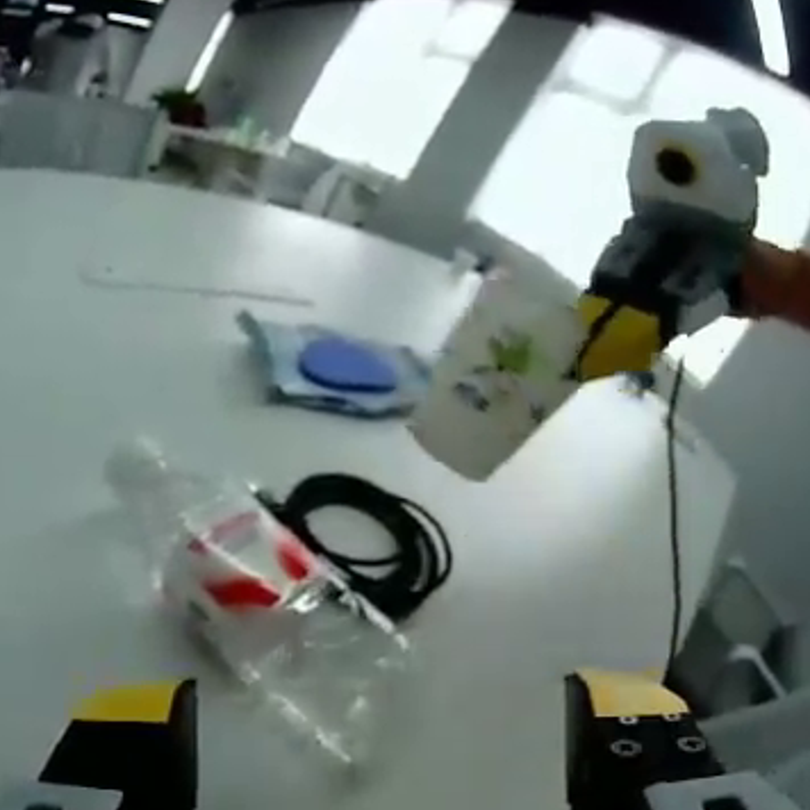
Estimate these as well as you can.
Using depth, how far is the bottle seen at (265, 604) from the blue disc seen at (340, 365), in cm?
~31 cm
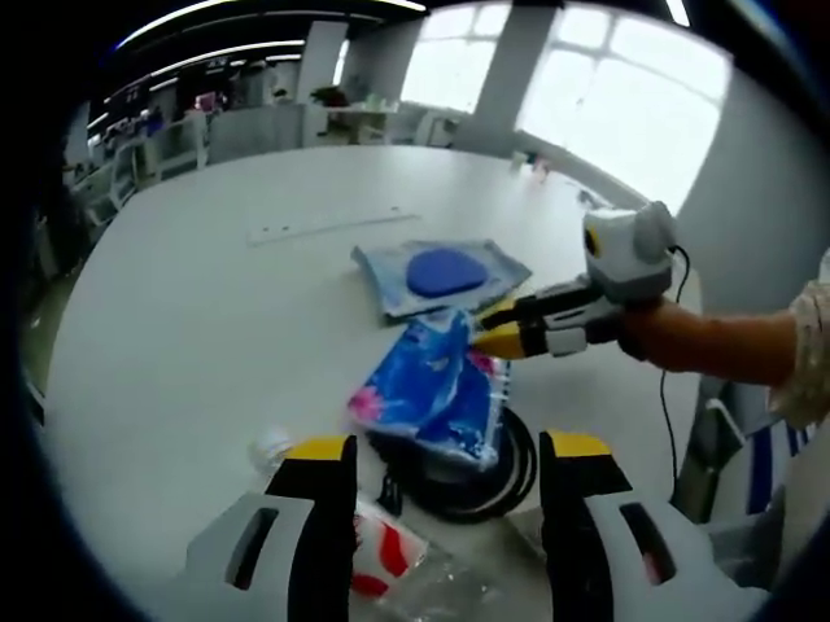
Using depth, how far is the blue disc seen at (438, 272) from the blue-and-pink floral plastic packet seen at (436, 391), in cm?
~18 cm
